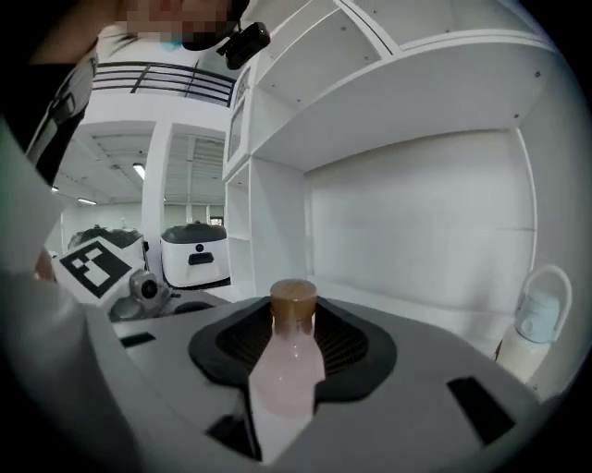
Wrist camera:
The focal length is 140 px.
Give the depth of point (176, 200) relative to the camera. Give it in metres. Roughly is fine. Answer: 4.15 metres
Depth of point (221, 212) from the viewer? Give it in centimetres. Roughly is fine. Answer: 595 centimetres
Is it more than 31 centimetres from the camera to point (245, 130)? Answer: yep
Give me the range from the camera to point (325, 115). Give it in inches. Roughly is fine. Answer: 9 inches
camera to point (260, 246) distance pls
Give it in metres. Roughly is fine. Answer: 0.42 metres
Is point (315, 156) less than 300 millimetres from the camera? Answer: nope
